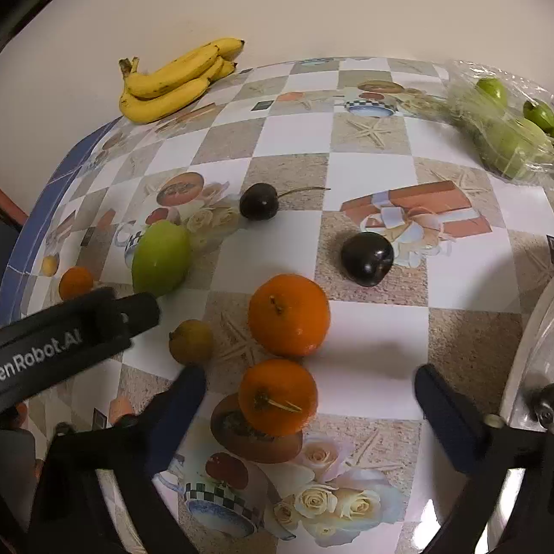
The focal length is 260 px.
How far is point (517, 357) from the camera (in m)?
0.087
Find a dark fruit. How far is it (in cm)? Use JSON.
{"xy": [367, 256], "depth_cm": 12.7}
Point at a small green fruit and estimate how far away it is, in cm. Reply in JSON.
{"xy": [160, 264], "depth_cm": 14.0}
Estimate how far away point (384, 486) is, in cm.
10.4
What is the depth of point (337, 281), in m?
0.148
